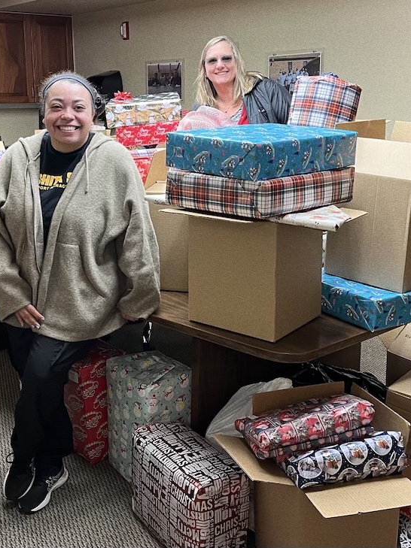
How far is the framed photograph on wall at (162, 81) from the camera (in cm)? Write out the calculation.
Endpoints: (180, 61), (180, 98)
Physical size ≈ 28.5 cm
Size in pixels = 98 - 61 = 37 px
Focal length ≈ 680 px
Distance from the camera = focal length · physical size / size in pixels = 680 · 28.5 / 37 = 523.8 cm
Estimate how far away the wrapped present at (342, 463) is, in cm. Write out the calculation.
Endpoints: (283, 470), (404, 448)
Physical size ≈ 32.2 cm
Size in pixels = √((404 - 283)² + (470 - 448)²) = 123 px
Distance from the camera = focal length · physical size / size in pixels = 680 · 32.2 / 123 = 178.0 cm
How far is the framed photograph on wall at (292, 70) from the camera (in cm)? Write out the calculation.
Endpoints: (268, 72), (320, 72)
Physical size ≈ 32.1 cm
Size in pixels = 320 - 268 = 52 px
Distance from the camera = focal length · physical size / size in pixels = 680 · 32.1 / 52 = 419.8 cm
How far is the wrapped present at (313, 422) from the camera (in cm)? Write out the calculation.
Endpoints: (245, 439), (374, 409)
Physical size ≈ 35.9 cm
Size in pixels = √((374 - 245)² + (439 - 409)²) = 132 px
Distance from the camera = focal length · physical size / size in pixels = 680 · 35.9 / 132 = 184.9 cm
